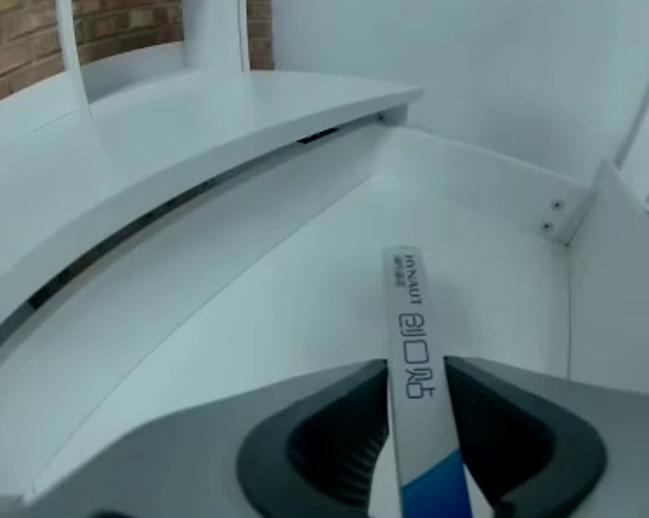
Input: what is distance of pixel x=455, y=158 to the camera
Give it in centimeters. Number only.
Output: 27.7
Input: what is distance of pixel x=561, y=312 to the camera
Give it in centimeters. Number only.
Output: 17.7
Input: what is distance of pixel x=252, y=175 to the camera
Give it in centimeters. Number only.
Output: 21.6
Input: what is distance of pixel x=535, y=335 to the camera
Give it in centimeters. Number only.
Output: 16.9
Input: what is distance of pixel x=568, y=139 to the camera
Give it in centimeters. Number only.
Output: 37.0
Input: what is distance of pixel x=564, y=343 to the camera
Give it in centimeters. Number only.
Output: 15.7
